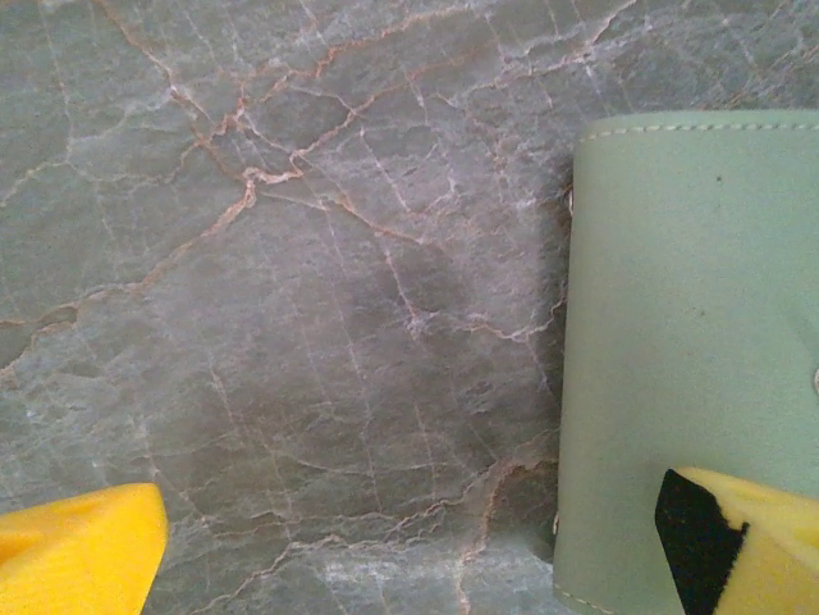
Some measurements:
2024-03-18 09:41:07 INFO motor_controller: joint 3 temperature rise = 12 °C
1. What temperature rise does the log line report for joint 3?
12 °C
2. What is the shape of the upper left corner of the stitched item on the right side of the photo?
The corner is rounded.
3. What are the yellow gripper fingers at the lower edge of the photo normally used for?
They are normally used for grasping and holding objects.
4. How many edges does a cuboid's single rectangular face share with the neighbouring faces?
Four edges
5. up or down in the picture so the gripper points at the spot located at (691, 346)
up
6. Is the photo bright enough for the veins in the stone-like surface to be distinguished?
Yes, the lighting is sufficient for the veins to be seen clearly.
